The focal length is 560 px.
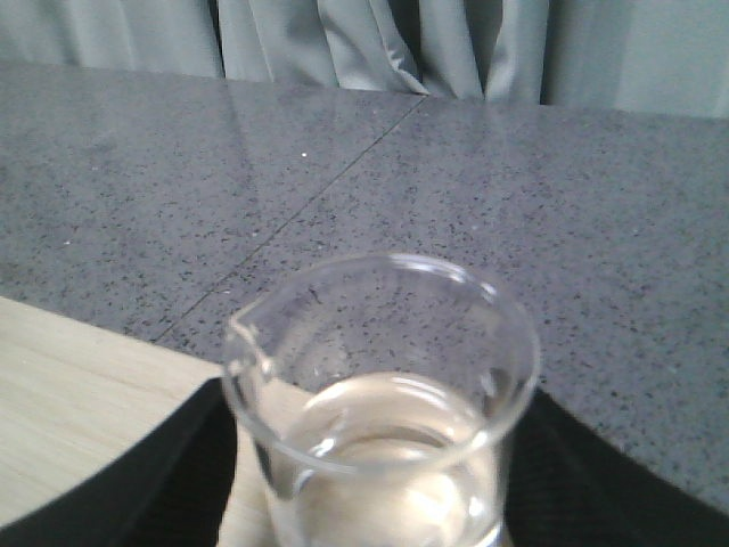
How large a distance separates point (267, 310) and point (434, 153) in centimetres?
17.3

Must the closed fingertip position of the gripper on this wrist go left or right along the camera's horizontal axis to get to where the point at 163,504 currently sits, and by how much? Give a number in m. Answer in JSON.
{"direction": "left", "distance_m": 0.028}

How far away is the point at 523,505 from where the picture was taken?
9.5 cm

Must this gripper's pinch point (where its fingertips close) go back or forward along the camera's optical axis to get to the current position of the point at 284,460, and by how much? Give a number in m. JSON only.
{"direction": "forward", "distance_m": 0.019}

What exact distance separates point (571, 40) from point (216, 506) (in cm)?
41.1

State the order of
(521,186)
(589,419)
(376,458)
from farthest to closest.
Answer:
(521,186), (589,419), (376,458)

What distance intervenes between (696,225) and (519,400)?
0.692 feet

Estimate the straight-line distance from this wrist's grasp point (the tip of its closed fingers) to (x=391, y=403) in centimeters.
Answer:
4.5

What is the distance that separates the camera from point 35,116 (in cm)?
45.4

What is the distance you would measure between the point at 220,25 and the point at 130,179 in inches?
9.34

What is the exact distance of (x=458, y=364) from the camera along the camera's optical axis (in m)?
0.198

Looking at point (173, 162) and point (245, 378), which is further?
point (173, 162)

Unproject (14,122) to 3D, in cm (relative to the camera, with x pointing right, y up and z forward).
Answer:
(-28.1, 11.0, 44.6)

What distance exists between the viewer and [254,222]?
0.287m

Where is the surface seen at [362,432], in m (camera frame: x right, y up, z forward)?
(-0.002, -0.045, 0.146)

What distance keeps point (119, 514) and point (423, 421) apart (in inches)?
3.68

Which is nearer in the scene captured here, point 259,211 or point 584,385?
point 584,385

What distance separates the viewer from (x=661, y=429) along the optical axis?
166 mm

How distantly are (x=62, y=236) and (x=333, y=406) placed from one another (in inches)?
7.86

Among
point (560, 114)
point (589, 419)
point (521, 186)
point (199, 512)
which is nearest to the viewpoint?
point (199, 512)

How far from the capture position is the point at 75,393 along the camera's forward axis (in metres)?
0.167

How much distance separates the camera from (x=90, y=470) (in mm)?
144

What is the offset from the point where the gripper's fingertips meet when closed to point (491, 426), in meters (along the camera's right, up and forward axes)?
(0.023, 0.000, -0.009)

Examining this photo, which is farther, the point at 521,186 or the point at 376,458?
the point at 521,186

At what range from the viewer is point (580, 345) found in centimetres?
19.8

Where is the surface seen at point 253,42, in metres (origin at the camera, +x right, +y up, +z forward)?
(-0.100, 0.190, 0.489)

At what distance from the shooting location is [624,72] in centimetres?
41.0
